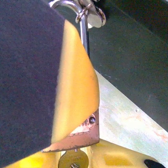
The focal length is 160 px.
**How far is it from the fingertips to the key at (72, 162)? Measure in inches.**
0.6 inches

